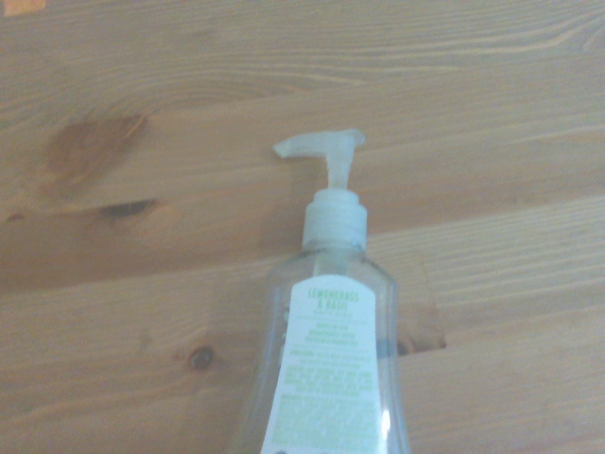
[request] I'd like to know which is nearer the camera: the sanitizer at (326, 378) or the spot at pixel (495, 221).
[reply] sanitizer at (326, 378)
[request] depth check: the spot at pixel (165, 78) beyond the spot at pixel (194, 408)? Yes or no?
[reply] yes
[request] The spot at pixel (436, 78) or the spot at pixel (103, 333), which one's closer?
[reply] spot at pixel (103, 333)
[request] Please report the distance between the lens and the spot at pixel (328, 194). Answer in centimeters. Just the number.
[reply] 25.2
[request] Depth to the spot at pixel (305, 239), please. Answer in centimeters. Just the number.
[reply] 24.8
